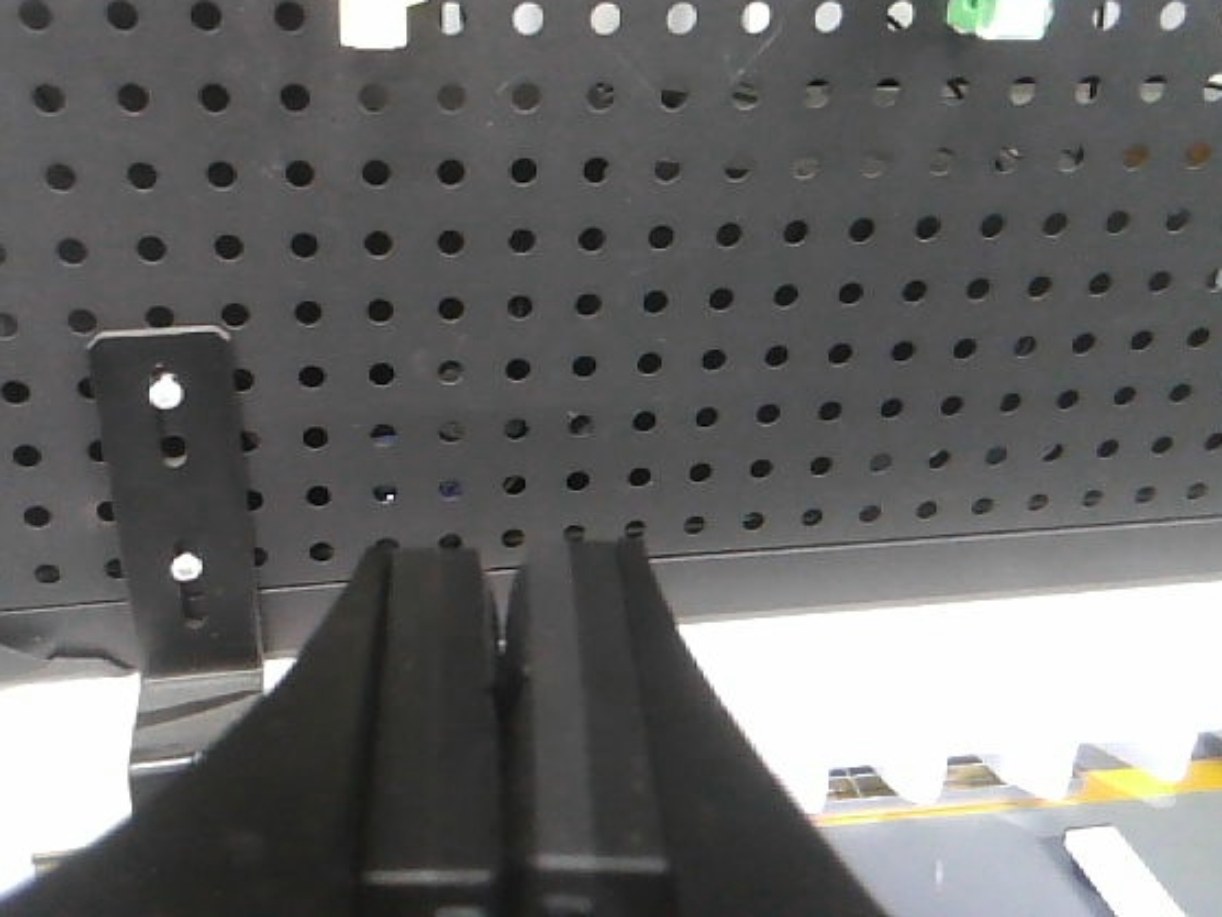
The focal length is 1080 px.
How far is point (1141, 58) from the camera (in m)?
0.246
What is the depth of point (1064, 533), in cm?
29.8
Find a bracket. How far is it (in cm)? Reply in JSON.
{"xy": [170, 416], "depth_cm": 24.3}
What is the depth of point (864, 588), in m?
0.297
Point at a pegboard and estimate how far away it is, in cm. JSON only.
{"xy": [697, 251], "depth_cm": 24.8}
